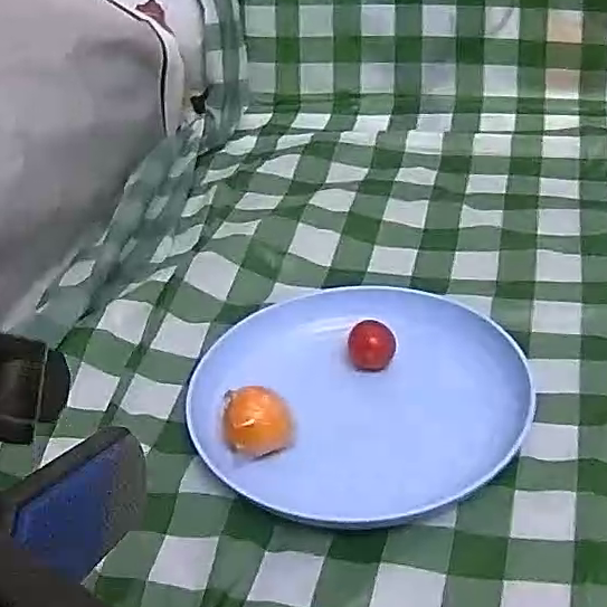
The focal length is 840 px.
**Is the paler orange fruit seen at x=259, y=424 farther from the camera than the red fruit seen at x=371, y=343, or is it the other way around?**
the red fruit

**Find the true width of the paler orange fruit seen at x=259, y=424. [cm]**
3.8 centimeters

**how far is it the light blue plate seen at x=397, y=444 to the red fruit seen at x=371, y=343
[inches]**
2.8 inches

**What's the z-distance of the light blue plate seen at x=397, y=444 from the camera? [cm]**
45.7 centimeters

